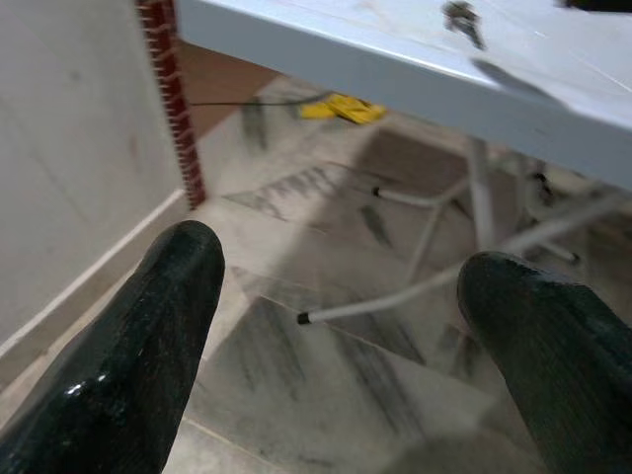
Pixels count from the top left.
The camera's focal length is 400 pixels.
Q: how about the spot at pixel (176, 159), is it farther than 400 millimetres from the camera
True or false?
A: True
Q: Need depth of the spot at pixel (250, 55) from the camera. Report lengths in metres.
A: Looking through the camera, the spot at pixel (250, 55) is about 0.330 metres away.
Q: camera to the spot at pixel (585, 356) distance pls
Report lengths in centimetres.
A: The estimated depth of the spot at pixel (585, 356) from the camera is 6.4 centimetres.
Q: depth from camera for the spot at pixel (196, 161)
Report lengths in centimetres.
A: The spot at pixel (196, 161) sits 103.5 centimetres from the camera.
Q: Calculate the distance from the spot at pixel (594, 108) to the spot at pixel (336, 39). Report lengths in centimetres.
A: As the crow flies, the spot at pixel (594, 108) to the spot at pixel (336, 39) is 17.9 centimetres.
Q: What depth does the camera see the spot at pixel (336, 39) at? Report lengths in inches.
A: The spot at pixel (336, 39) lies at roughly 11.5 inches from the camera.
